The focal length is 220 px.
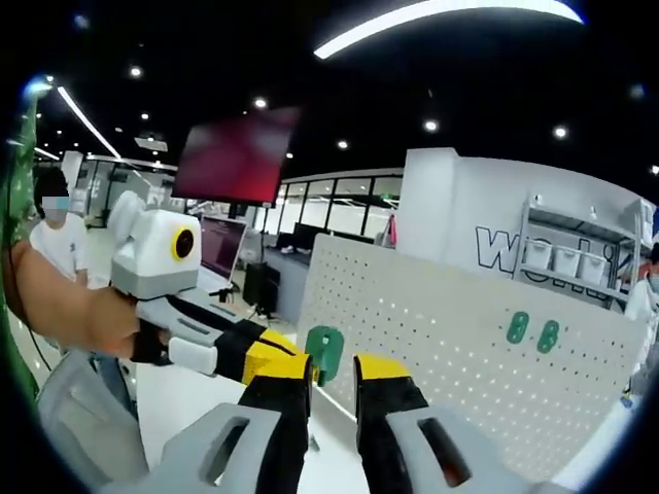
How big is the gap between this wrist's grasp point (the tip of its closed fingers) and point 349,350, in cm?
31.4

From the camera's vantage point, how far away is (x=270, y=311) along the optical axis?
2588mm

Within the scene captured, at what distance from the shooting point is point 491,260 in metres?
2.042

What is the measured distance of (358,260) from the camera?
0.414 meters

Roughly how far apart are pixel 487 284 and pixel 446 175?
2587 millimetres

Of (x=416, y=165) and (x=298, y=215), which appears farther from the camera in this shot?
(x=298, y=215)

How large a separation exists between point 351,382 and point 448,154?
2.827 m

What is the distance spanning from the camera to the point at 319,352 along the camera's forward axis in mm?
131

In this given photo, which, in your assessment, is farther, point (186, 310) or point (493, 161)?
point (493, 161)

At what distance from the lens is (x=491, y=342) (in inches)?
8.70

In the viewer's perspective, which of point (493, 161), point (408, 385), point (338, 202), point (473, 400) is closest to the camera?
point (408, 385)

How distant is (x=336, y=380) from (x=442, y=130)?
3300mm

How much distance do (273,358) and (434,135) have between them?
3.519 metres

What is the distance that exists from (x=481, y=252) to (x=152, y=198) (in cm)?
676.1

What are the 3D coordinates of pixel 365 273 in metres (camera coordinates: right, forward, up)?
(0.060, 0.400, -0.034)

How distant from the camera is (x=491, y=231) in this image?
2.065 metres

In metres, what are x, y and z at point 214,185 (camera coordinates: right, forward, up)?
(-0.428, 0.681, 0.251)

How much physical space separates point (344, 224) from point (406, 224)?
197.9cm

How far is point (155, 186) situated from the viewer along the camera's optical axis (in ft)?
13.108

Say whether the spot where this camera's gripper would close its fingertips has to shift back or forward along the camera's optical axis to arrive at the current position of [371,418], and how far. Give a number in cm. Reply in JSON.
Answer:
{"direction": "back", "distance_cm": 7.2}

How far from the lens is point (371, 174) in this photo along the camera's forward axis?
13.337 feet

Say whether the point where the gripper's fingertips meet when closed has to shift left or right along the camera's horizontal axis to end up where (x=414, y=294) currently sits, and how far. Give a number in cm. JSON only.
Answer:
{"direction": "right", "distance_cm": 11.7}

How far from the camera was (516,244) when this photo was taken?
71.84 inches

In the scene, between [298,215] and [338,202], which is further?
[298,215]

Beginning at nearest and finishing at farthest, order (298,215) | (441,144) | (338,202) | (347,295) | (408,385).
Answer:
(408,385)
(347,295)
(441,144)
(338,202)
(298,215)

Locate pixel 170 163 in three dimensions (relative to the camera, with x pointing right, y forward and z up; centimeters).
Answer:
(-450.7, 441.0, 255.1)

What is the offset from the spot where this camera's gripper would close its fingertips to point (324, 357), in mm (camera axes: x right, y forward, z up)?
(-16, 1, -11)
